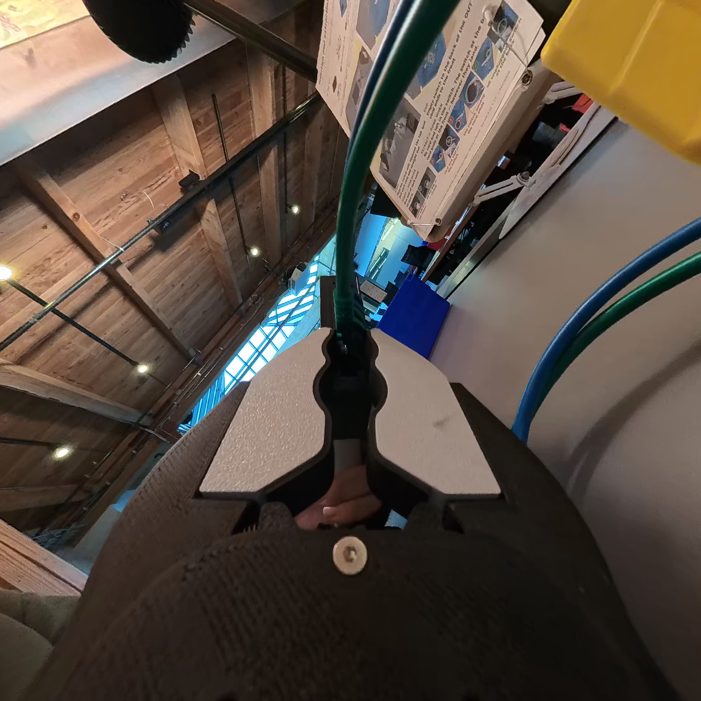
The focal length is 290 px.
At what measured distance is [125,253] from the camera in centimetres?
306.5

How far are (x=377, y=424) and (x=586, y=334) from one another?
0.329 feet

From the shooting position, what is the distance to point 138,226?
3.042 metres

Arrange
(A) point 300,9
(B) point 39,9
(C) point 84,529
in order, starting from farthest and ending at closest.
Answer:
(C) point 84,529 → (A) point 300,9 → (B) point 39,9

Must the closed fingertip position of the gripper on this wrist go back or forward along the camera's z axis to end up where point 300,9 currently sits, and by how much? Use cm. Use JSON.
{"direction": "forward", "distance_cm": 318.8}

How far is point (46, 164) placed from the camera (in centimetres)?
211.6

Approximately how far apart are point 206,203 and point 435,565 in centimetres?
413.0

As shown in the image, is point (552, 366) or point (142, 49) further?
point (142, 49)

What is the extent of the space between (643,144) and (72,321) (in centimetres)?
393.9

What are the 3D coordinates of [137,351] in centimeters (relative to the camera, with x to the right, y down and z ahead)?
(-293.9, 0.8, 405.7)

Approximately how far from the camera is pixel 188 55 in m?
1.523

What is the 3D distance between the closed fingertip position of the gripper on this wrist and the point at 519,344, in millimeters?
156

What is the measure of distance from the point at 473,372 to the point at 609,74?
222mm

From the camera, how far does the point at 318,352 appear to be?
109 mm

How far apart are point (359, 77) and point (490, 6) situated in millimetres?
256

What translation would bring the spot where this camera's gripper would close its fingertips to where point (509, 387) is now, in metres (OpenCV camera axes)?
(0.112, 0.034, 0.062)

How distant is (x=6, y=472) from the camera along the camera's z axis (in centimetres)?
319.7

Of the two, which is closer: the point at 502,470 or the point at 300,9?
the point at 502,470

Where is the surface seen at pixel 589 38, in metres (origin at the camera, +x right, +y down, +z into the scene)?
(0.077, -0.100, 0.094)

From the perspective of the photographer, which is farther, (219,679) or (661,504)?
(661,504)

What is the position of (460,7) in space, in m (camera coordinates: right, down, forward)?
(0.121, -0.378, 0.325)

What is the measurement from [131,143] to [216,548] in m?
3.623

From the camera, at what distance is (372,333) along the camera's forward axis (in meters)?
0.121

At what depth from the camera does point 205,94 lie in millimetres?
2905

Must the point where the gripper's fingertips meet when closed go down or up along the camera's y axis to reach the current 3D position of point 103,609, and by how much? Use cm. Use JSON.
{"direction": "down", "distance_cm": 4.9}

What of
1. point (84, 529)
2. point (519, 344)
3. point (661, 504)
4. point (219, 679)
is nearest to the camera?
point (219, 679)

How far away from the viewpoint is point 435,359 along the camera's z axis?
1.494 ft
